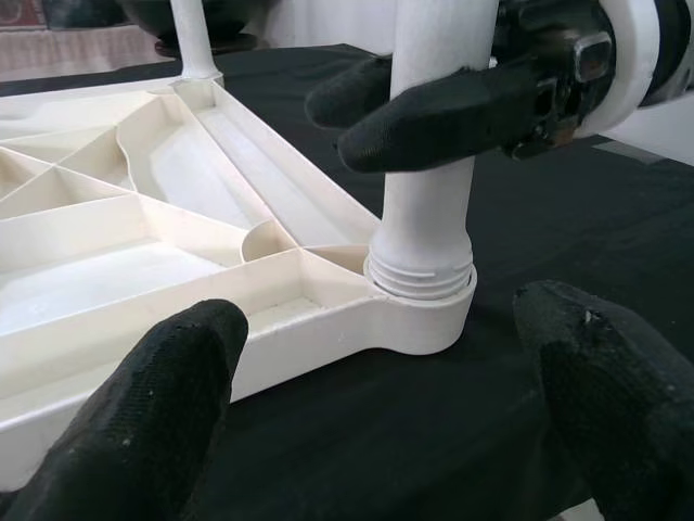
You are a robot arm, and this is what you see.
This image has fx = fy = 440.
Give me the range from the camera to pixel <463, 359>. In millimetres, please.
210
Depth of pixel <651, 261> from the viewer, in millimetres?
279
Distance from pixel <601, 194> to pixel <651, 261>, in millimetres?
87
